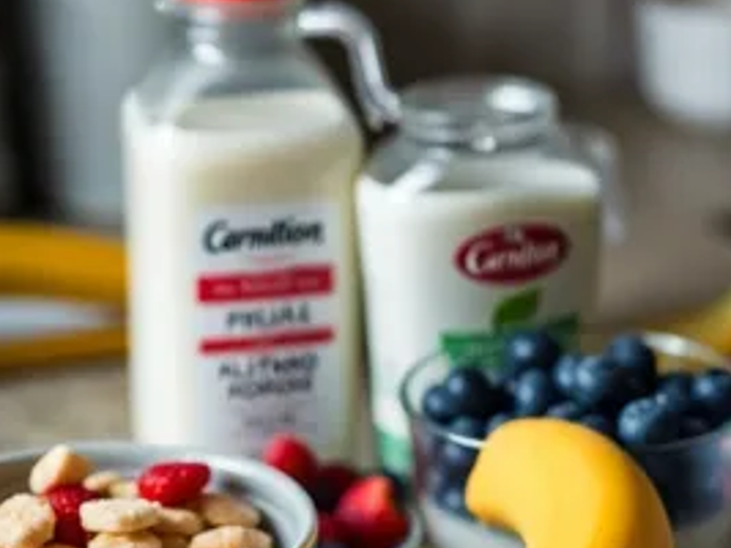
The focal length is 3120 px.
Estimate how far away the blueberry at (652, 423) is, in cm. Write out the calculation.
Endpoints: (616, 423), (681, 422)
True span ≈ 2.1 cm
Span in pixels = √((681 − 616)² + (423 − 422)²) = 65 px
Depth = focal length × true span / span in pixels = 3120 × 2.1 / 65 = 100.8 cm
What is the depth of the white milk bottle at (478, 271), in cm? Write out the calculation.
Endpoints: (386, 135), (411, 468)
True span ≈ 11.8 cm
Span in pixels = √((411 − 386)² + (468 − 135)²) = 334 px
Depth = focal length × true span / span in pixels = 3120 × 11.8 / 334 = 110.2 cm
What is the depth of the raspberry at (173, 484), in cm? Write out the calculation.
Endpoints: (136, 481), (209, 481)
True span ≈ 2.3 cm
Span in pixels = 209 − 136 = 73 px
Depth = focal length × true span / span in pixels = 3120 × 2.3 / 73 = 98.3 cm
